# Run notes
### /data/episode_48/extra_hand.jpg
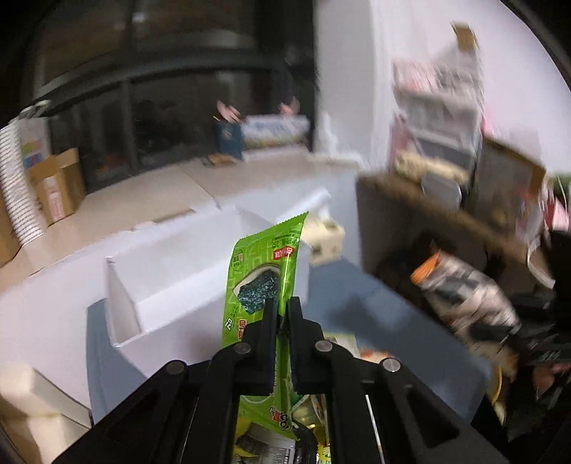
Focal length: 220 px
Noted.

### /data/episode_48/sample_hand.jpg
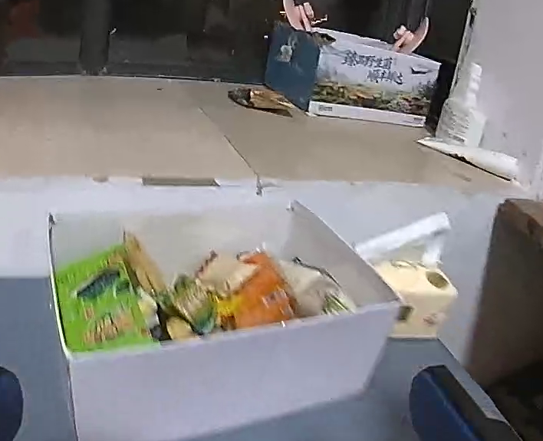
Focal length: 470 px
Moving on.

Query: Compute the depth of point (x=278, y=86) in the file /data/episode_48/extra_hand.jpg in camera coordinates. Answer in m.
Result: approximately 0.872 m
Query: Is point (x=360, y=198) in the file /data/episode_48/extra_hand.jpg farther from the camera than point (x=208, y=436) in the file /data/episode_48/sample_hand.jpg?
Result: yes
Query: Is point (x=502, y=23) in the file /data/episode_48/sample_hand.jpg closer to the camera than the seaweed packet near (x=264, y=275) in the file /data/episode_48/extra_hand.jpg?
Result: no
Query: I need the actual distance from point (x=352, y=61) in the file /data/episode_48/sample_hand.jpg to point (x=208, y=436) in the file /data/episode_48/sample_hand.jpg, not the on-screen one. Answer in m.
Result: approximately 0.735 m
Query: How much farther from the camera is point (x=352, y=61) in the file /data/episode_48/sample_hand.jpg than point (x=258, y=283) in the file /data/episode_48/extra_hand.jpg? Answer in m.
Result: 0.740 m
